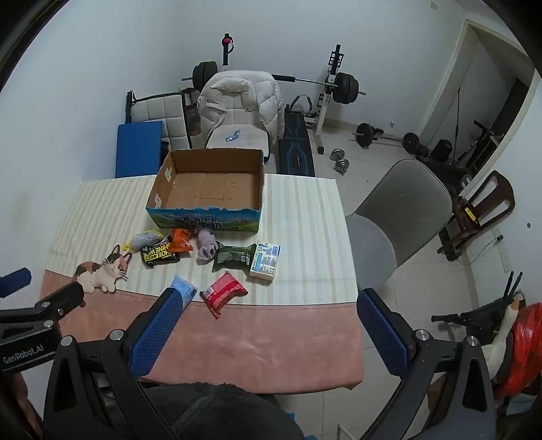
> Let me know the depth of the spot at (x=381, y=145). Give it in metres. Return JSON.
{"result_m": 2.19}
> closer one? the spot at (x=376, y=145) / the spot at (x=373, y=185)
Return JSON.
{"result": "spot at (x=373, y=185)"}
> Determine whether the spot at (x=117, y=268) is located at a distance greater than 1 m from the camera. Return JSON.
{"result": false}
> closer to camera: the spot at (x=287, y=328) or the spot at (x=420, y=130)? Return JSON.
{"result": "spot at (x=287, y=328)"}
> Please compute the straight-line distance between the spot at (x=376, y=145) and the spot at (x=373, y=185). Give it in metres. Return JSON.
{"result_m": 0.79}
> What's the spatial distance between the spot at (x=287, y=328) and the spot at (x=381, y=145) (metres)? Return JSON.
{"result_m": 2.53}
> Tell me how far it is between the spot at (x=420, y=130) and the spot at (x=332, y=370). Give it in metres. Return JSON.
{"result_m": 2.97}
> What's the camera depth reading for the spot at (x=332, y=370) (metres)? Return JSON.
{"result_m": 0.43}
